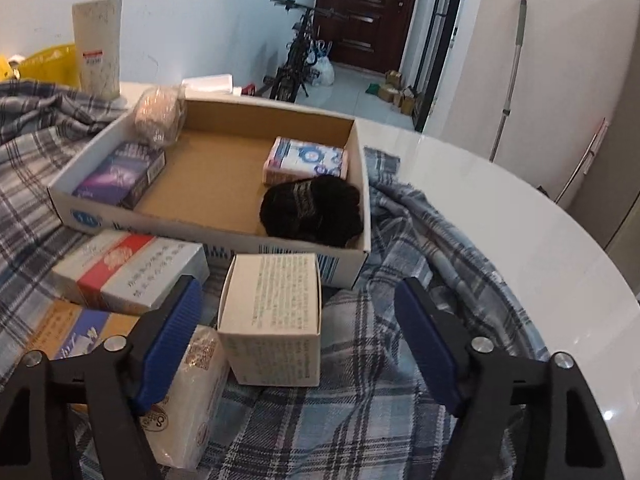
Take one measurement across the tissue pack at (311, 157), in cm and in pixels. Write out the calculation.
Real size: about 7.9 cm
Edges: (264, 162), (348, 154)
Size in the image = sqrt((348 - 264)^2 + (162 - 154)^2) = 84 px
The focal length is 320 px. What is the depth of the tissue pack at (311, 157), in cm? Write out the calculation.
Distance = focal length * real size / size in the image = 320 * 7.9 / 84 = 30.1 cm
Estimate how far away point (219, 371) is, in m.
0.128
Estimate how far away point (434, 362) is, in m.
0.072
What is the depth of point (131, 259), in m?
0.157
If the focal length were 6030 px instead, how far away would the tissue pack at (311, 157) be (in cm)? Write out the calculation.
Distance = focal length * real size / size in the image = 6030 * 7.9 / 84 = 567.1 cm
